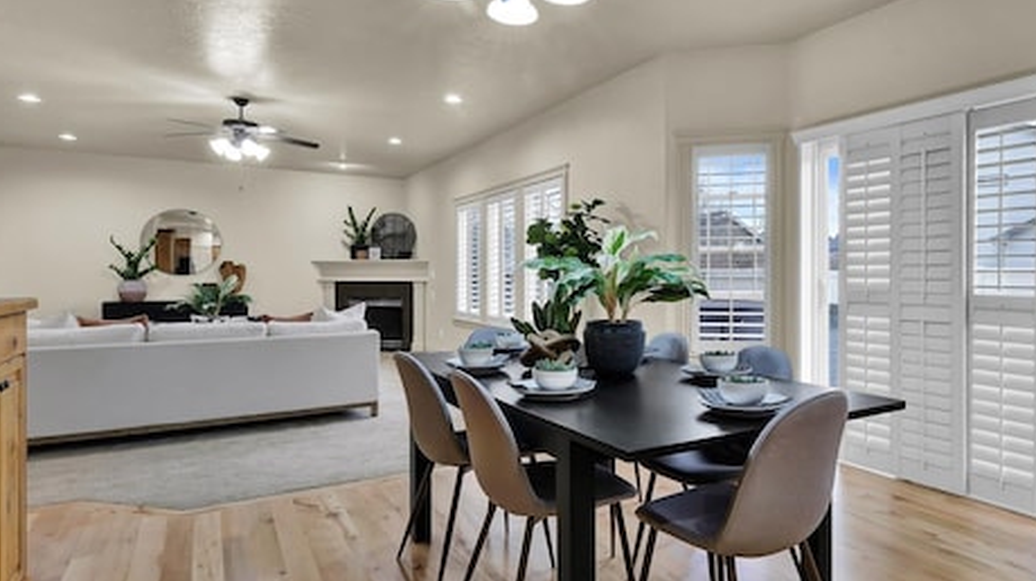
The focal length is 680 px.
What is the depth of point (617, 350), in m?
2.428
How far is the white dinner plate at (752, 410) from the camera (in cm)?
186.2
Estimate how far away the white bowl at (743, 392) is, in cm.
184.7
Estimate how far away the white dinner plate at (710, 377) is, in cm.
240.6
